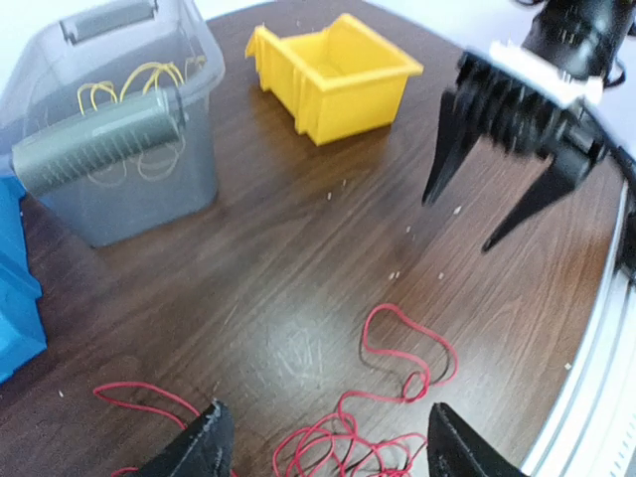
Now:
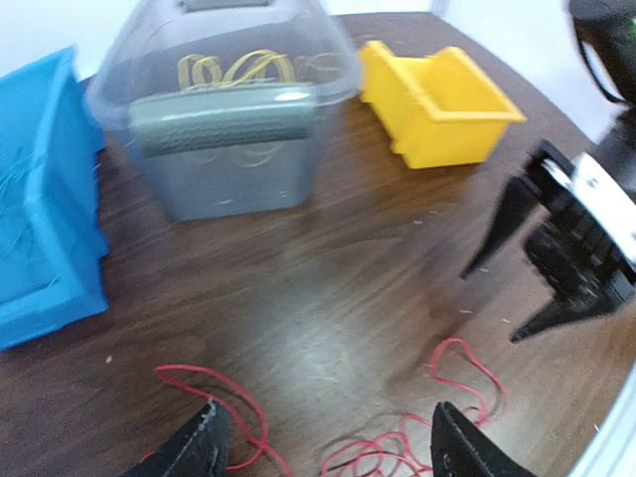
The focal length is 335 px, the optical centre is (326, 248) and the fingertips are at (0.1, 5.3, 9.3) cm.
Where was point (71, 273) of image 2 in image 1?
[5, 321]
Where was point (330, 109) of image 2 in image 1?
[197, 107]
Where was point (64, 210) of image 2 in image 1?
out of view
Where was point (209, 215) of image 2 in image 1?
[125, 235]
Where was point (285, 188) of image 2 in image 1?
[190, 192]
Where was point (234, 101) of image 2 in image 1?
[100, 122]
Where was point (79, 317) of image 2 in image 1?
[24, 360]
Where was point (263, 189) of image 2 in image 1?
[171, 197]
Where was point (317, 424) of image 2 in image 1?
[259, 418]
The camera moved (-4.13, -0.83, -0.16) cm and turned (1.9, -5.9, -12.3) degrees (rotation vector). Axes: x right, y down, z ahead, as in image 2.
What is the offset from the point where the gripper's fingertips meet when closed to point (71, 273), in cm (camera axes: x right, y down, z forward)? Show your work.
Match in image 1: (5, 321)
Lens distortion: too large to triangulate
Depth by eye ≈ 16.2 cm
Right of the camera ≈ -15.5 cm
Down from the camera ≈ 1.5 cm
Offset = (right, down, depth) - fingertips = (-15.5, 1.5, 16.2) - (0.1, 5.3, 9.3) = (-15.6, -3.8, 6.9) cm
Between the fingers? no
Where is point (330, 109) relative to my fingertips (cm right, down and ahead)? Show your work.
Match in image 1: (197, 107)
Lens distortion: too large to triangulate
Depth by eye ≈ 17.7 cm
Right of the camera ≈ 0.2 cm
Down from the camera ≈ -7.8 cm
Offset = (right, down, depth) - fingertips = (0.2, -7.8, 17.7) - (0.1, 5.3, 9.3) = (0.1, -13.1, 8.4) cm
Between the fingers? no
